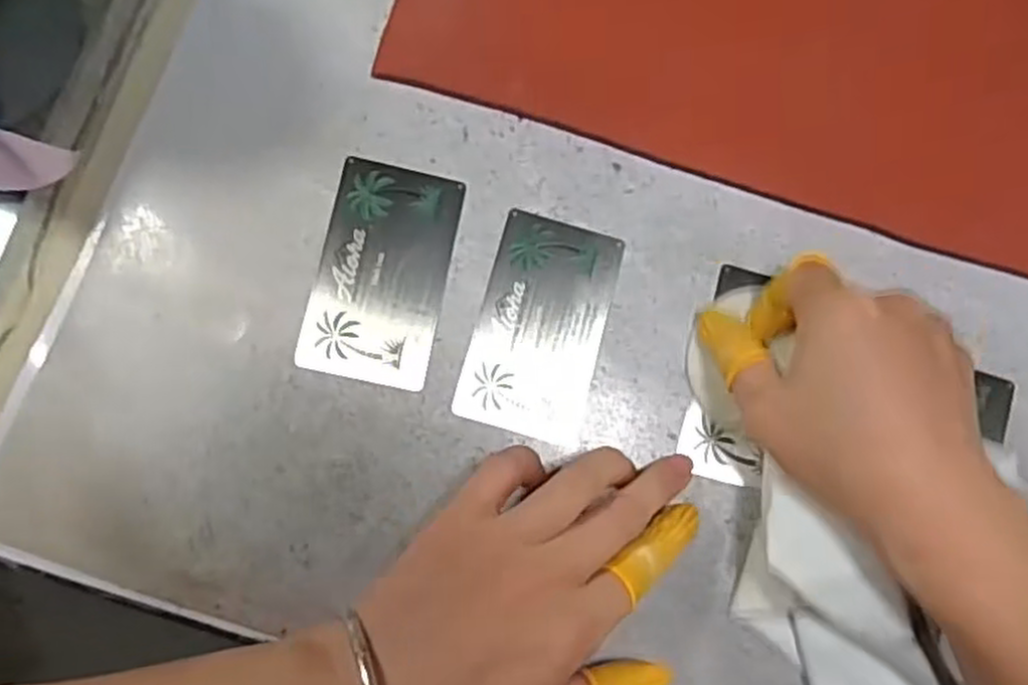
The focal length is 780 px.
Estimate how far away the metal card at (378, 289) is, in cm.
30.7
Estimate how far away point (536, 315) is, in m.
0.309
